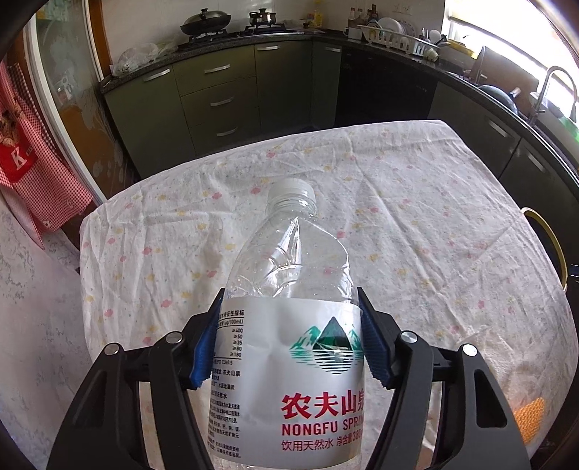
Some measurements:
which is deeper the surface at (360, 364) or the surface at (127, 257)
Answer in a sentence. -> That would be the surface at (127, 257).
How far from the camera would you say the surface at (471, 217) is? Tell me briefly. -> Somewhere near 22.1 centimetres.
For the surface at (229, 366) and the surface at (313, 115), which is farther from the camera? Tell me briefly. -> the surface at (313, 115)
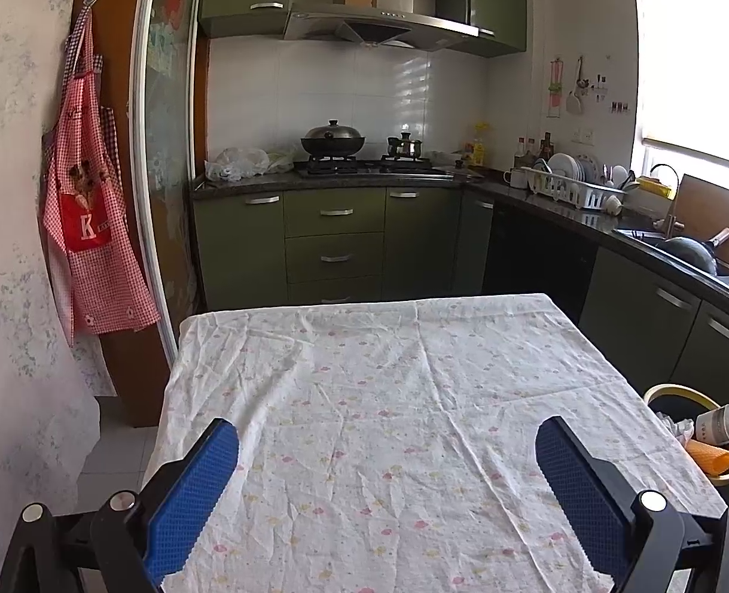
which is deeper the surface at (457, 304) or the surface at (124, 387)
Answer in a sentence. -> That would be the surface at (124, 387).
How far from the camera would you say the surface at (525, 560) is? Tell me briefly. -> Somewhere near 21.8 centimetres.
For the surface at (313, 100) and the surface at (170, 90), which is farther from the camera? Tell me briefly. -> the surface at (313, 100)
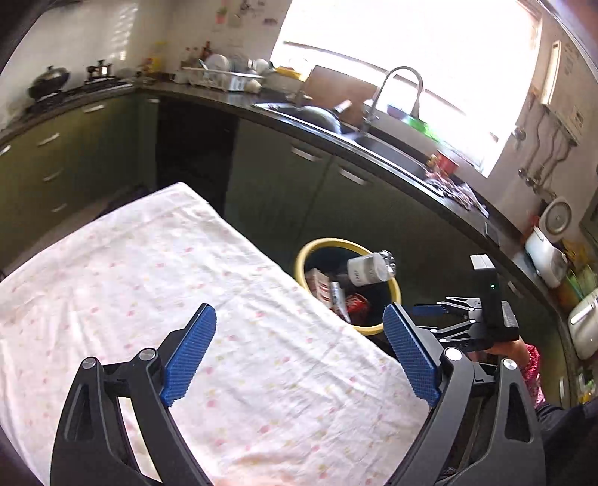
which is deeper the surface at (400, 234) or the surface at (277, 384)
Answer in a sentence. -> That would be the surface at (400, 234).
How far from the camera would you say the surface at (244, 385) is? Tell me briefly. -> Somewhere near 21.2 centimetres.
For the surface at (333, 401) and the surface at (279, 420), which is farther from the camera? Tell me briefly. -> the surface at (333, 401)
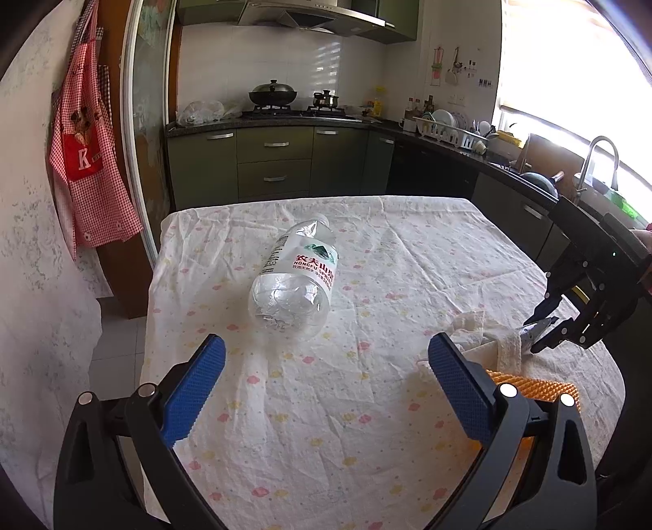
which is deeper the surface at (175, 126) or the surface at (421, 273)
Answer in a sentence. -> That would be the surface at (175, 126).
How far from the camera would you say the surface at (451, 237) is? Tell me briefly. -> Somewhere near 40.1 centimetres.
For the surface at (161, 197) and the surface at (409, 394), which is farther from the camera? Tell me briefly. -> the surface at (161, 197)
